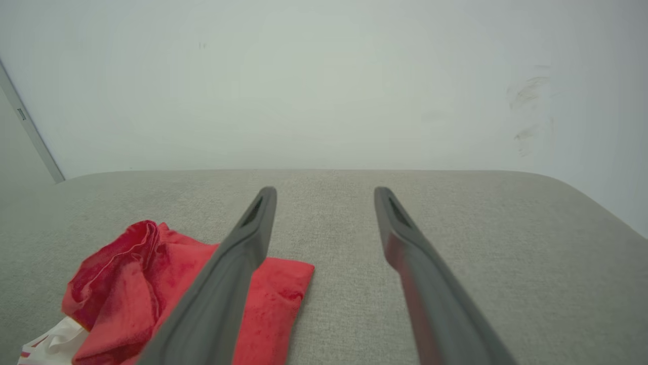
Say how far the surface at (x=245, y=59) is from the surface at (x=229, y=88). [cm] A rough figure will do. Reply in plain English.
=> About 8 cm, straight-line.
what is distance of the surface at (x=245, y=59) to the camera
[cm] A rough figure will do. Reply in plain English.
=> It's 58 cm away.
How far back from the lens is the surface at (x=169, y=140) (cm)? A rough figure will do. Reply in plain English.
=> Approximately 71 cm.
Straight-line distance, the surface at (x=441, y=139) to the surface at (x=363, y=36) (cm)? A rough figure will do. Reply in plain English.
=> It comes to 29 cm.
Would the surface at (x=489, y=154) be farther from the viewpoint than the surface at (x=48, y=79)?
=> no
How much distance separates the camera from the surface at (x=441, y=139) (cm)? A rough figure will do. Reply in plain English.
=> Depth: 59 cm.
